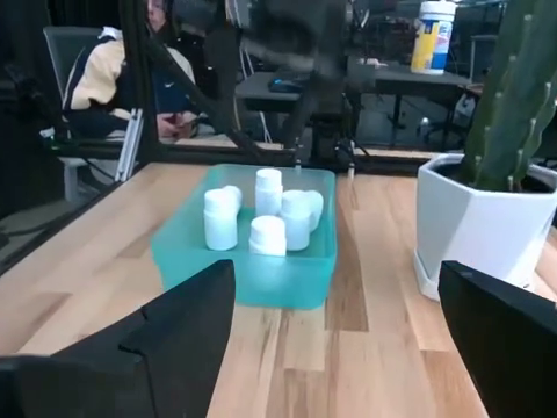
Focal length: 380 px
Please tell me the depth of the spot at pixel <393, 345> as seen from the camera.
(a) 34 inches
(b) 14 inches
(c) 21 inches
(b) 14 inches
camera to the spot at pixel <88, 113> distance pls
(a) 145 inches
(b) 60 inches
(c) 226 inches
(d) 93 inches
(b) 60 inches
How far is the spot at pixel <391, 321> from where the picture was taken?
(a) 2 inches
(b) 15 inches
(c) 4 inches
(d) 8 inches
(b) 15 inches
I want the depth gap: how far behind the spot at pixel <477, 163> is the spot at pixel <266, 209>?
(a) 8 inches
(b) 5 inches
(a) 8 inches
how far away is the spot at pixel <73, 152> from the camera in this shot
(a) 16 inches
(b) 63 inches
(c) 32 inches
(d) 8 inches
(c) 32 inches
